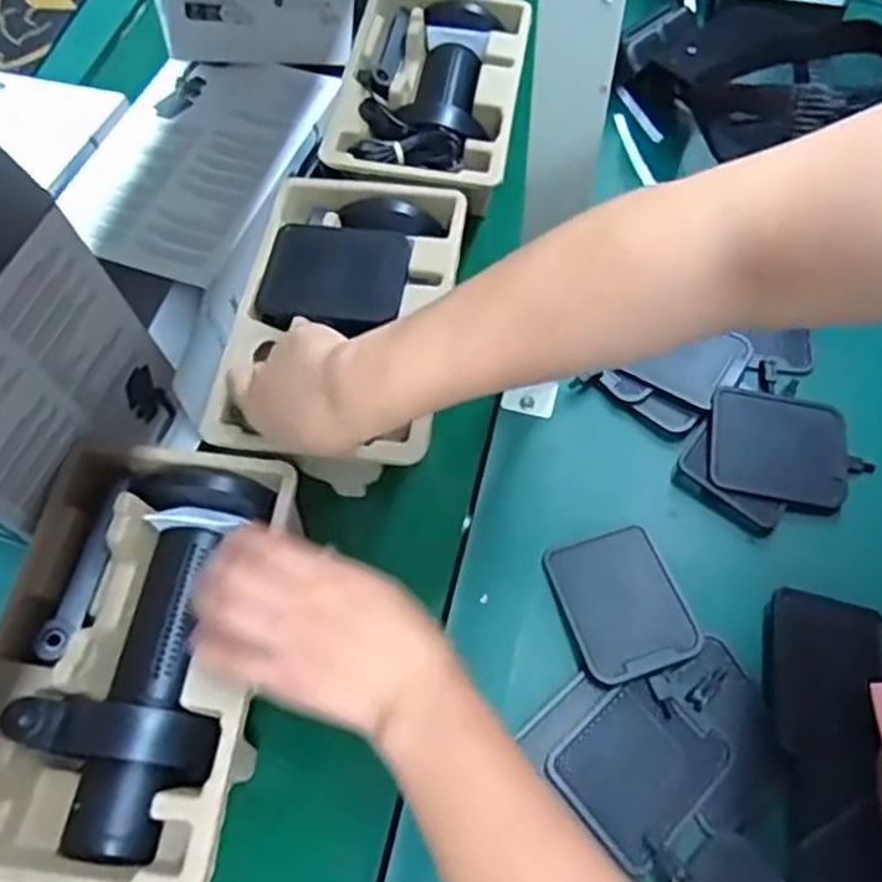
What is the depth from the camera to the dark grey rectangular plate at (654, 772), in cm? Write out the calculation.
Opposite edges: (580, 817), (756, 690)
True size across the view: about 13.4 cm
Size in pixels = sqrt((756 - 580)^2 + (817 - 690)^2) = 217 px
Focal length: about 760 px
Depth = focal length * true size / size in pixels = 760 * 13.4 / 217 = 46.9 cm
